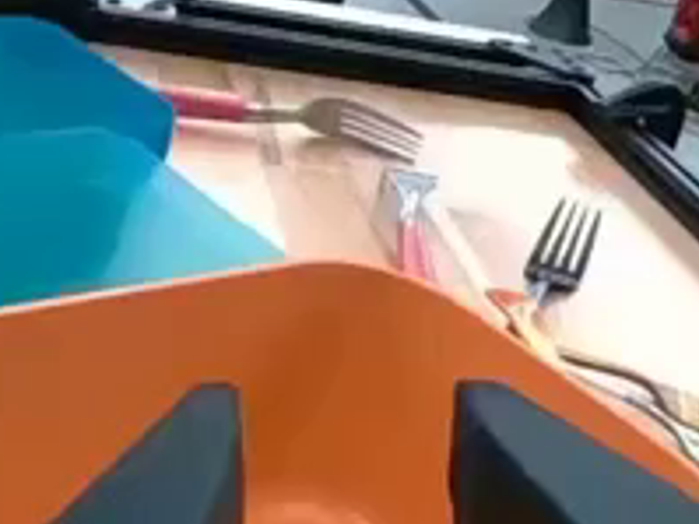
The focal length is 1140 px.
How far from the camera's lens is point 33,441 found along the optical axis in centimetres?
28.5

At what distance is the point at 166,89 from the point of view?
0.69 metres

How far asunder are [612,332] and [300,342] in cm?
20.7

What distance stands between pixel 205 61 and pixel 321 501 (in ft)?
1.62

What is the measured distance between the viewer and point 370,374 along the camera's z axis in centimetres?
35.2

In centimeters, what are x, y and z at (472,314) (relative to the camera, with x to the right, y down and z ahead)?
(3.4, 1.5, 33.3)

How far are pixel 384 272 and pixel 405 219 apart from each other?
0.22m

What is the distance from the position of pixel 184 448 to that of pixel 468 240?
0.50 meters

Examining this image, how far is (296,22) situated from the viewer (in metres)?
0.85

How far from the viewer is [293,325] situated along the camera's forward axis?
0.34 meters

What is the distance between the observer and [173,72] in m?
0.75

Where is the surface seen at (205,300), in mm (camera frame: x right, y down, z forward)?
(-40, 10, 310)

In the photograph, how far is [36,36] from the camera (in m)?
0.53

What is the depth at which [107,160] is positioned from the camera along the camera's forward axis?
42.5 cm

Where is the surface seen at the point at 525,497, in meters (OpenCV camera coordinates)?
(0.012, 0.017, 0.085)

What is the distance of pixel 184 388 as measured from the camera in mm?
315

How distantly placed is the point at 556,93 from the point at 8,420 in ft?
2.08
